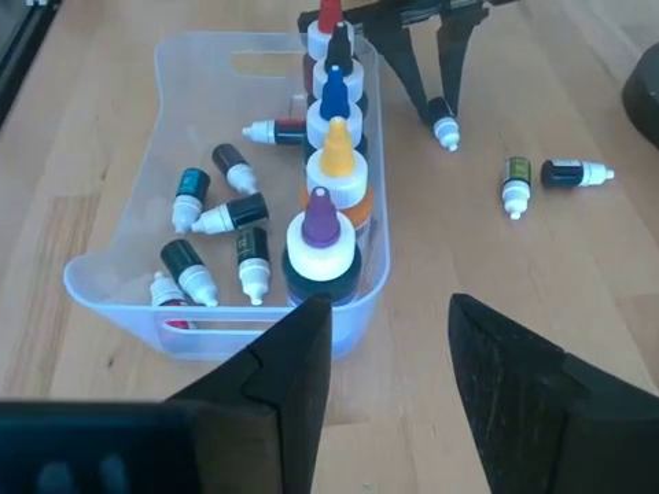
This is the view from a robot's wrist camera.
Q: is the camera less than 44 mm away from point (470, 395)
Return a boolean.
A: False
Q: Let me know the depth of point (529, 229). Measure in millimetres.
A: About 295 mm
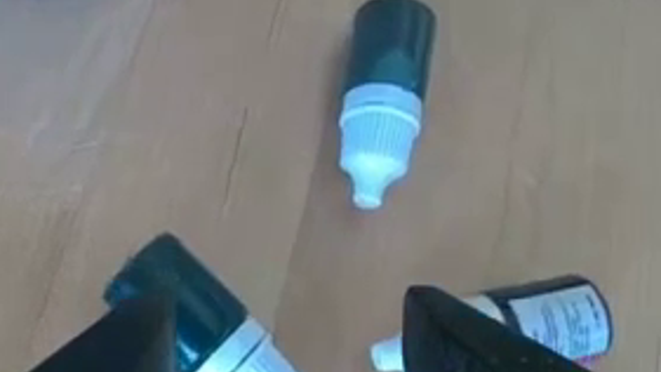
Q: is the camera less than 50 mm away from point (455, 351)
Return a boolean.
A: False
Q: Let me know the depth of point (586, 52). Measure in millimetres.
A: About 212 mm
